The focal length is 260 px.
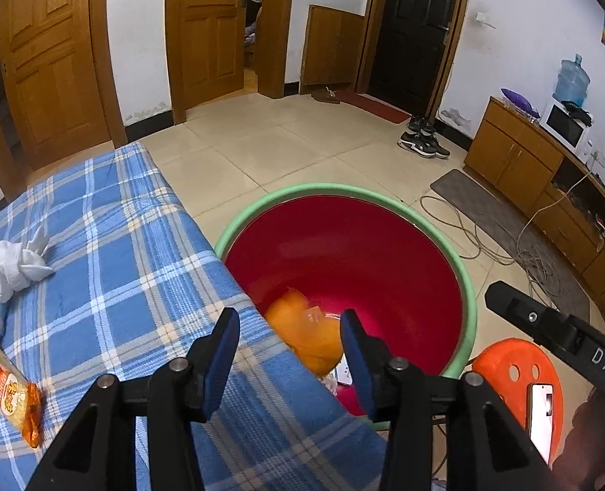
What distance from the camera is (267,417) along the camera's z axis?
12.2 centimetres

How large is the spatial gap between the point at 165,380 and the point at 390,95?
9.394 ft

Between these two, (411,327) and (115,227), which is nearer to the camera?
(115,227)

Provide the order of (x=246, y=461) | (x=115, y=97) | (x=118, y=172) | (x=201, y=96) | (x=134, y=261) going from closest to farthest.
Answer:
1. (x=246, y=461)
2. (x=134, y=261)
3. (x=118, y=172)
4. (x=115, y=97)
5. (x=201, y=96)

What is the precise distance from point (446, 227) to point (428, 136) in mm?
871

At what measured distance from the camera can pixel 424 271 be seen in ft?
0.892

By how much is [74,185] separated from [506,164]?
189.0 centimetres

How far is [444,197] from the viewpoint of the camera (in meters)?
1.246

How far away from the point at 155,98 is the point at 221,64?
30.92 inches

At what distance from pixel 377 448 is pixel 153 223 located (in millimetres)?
244

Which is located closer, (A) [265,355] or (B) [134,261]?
(A) [265,355]

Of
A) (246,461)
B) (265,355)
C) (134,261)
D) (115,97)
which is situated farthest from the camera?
(115,97)

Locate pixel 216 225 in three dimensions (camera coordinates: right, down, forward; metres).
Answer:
(-0.328, -0.077, 0.963)

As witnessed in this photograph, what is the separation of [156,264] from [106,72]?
1.629m

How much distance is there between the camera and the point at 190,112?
1.672 metres

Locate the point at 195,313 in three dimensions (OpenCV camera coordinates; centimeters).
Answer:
(-7.1, 4.5, 15.9)

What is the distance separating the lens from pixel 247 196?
1.085 metres

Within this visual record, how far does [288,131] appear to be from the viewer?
153.8 centimetres

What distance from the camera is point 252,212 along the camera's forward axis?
25.3 centimetres

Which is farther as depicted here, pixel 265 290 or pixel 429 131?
pixel 429 131

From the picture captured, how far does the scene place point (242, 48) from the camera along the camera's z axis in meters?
1.813

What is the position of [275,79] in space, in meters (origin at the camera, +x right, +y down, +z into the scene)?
(-0.216, -1.402, 1.869)

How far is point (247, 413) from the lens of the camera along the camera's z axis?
0.404ft
